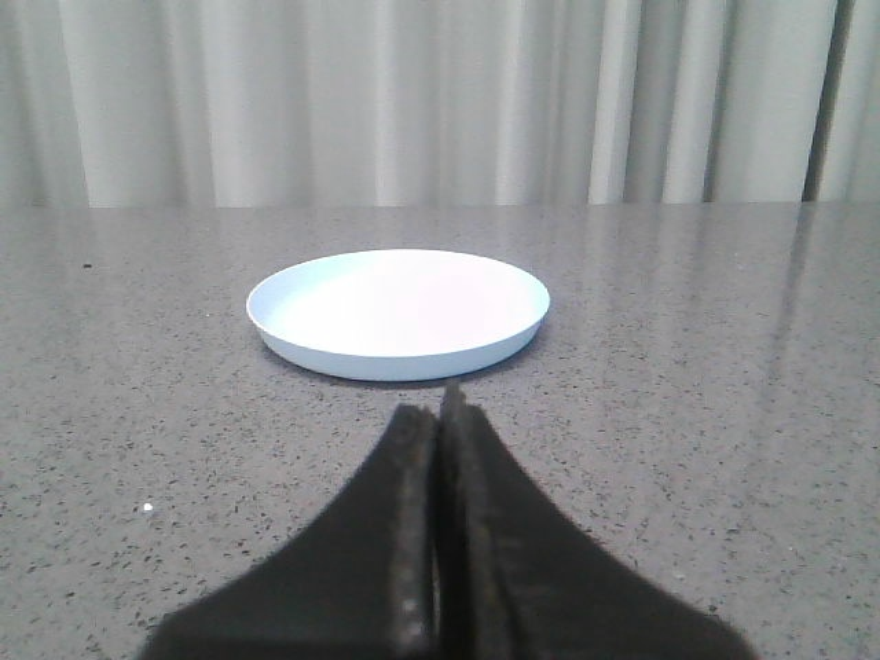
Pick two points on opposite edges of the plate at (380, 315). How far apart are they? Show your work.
Actual span: about 17.2 cm
Edge pixels: (248, 314), (545, 314)
Span in the image = 545 - 248 = 297 px
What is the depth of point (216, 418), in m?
0.316
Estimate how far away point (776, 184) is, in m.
0.766
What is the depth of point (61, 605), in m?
0.211
